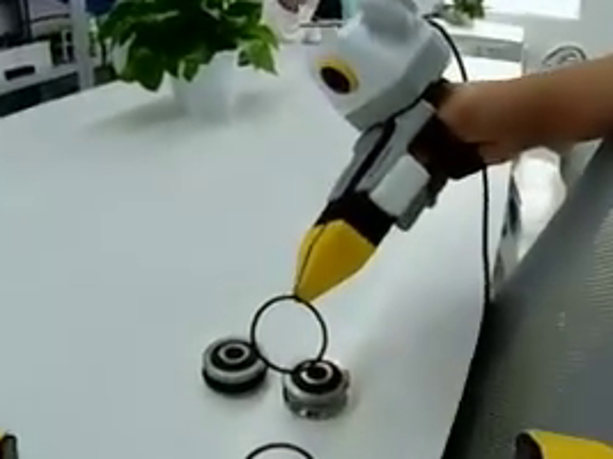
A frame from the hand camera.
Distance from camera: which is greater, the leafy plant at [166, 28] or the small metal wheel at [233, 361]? the leafy plant
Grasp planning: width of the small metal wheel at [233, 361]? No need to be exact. roughly 4 cm
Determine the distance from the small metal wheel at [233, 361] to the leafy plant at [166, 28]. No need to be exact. roughly 75 cm
